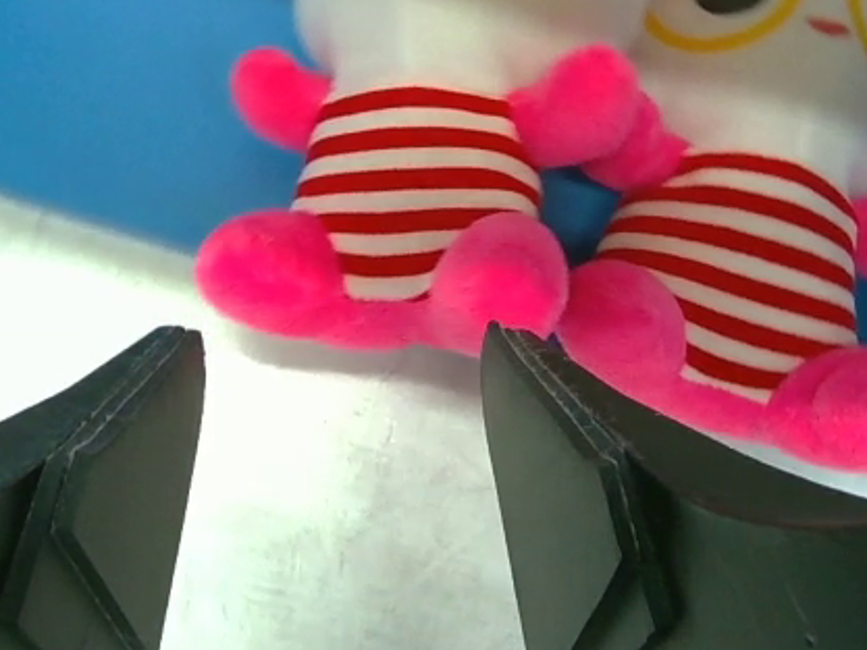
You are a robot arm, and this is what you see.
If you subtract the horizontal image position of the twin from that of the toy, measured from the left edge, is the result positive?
yes
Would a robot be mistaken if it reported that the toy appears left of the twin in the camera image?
yes
